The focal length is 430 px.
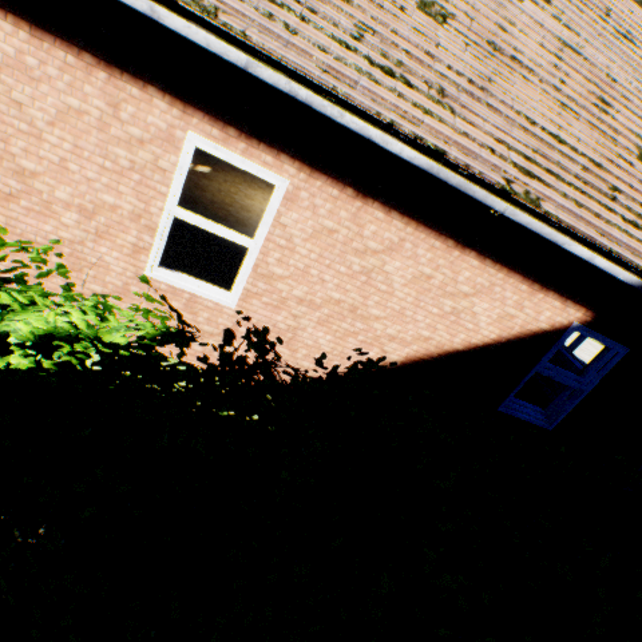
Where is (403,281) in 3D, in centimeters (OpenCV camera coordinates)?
(96, -46, 501)

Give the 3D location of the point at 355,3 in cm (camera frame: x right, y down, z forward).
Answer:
(33, -306, 426)

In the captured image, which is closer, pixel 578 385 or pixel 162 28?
pixel 162 28

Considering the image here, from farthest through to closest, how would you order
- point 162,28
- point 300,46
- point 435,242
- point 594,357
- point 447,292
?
point 594,357
point 447,292
point 435,242
point 300,46
point 162,28

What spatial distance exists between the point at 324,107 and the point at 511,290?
3.07 metres

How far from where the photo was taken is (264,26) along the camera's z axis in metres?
3.70

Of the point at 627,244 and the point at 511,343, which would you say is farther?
the point at 511,343

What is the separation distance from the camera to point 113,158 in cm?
420

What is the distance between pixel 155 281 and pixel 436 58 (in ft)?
12.5

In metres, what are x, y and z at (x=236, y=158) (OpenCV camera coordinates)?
(-0.82, -1.58, 4.25)

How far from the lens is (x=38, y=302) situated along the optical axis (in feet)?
7.87

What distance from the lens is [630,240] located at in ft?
16.1

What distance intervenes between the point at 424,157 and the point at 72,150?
132 inches

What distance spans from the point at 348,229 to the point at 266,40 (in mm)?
1832

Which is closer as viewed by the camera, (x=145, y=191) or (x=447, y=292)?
(x=145, y=191)

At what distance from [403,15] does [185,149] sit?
8.61 feet

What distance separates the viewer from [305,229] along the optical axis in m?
4.64

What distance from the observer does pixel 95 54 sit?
3.79 m

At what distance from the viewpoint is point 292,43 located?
3.77 m

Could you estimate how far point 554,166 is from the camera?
15.6 feet

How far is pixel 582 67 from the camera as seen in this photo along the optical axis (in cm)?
567

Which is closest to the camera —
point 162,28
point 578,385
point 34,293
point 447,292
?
point 34,293

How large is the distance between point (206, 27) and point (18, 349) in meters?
3.11
